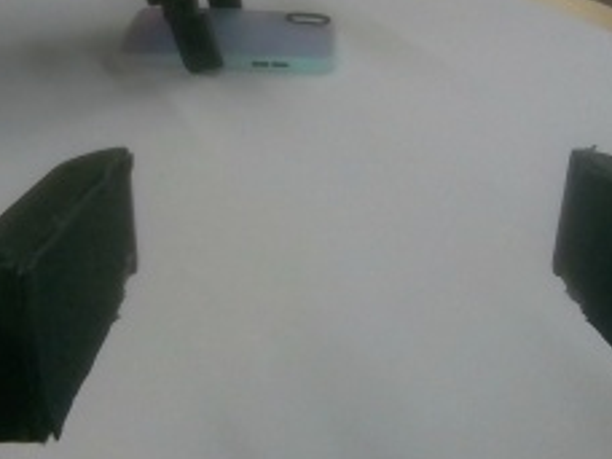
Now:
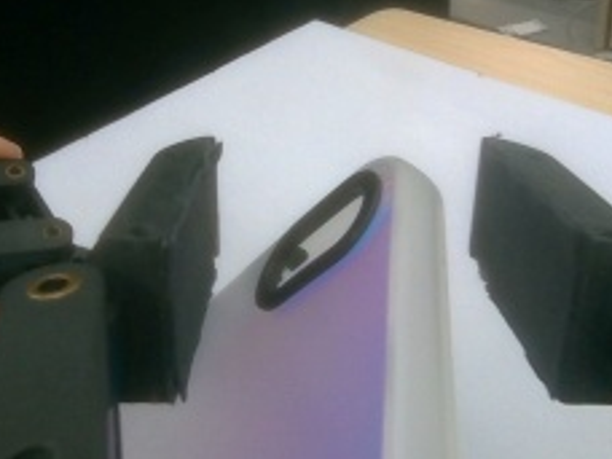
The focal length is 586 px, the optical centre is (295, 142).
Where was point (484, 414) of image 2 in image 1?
[392, 114]
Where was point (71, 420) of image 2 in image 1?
on the gripper
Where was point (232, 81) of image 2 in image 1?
out of view
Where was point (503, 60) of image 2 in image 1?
out of view
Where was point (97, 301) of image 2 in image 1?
on the gripper
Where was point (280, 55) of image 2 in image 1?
out of view
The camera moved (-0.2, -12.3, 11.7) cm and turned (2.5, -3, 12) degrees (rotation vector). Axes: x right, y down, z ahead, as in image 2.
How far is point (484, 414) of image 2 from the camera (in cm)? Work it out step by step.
In image 1: (392, 114)
Lens distortion: small
With the camera's turn undone = (392, 114) rotated by (-2.5, 3, -12) degrees = (418, 116)
Parallax in y = 116 − 414 = -298 px
Pixels from centre = 116 − 142 = -26 px
Depth = (focal length × move down − pixels from centre × move ahead) ÷ parallax = (586 × (-12.3) − (-26) × 11.7) ÷ (-298) = (-7207.8 − (-304.2)) ÷ (-298) = -6903.6 ÷ (-298) = 23.2 cm
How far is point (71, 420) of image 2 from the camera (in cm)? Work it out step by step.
In image 1: it moves with the camera, so can't triangulate
Estimated depth ≈ 5.0 cm
